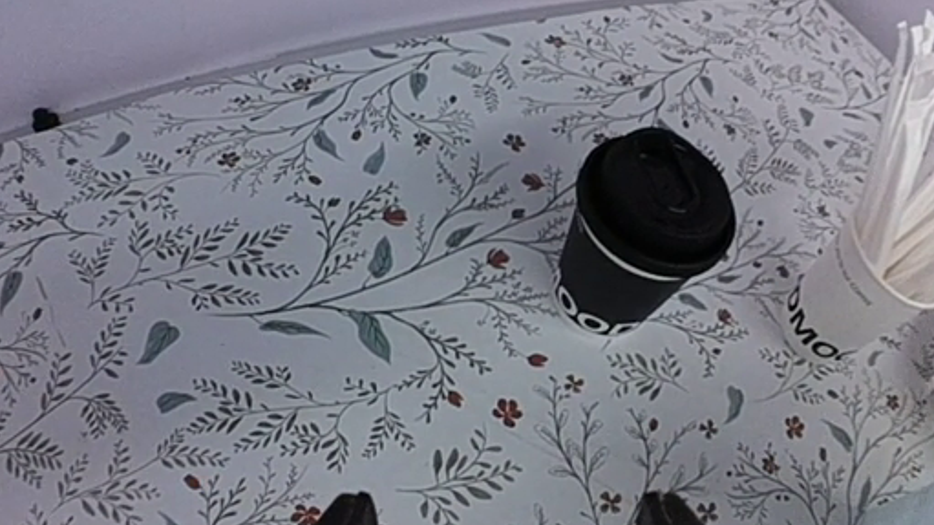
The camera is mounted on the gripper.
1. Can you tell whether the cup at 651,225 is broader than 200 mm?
No.
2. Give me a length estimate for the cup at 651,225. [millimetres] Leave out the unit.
113
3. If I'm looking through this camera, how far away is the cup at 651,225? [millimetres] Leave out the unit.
295
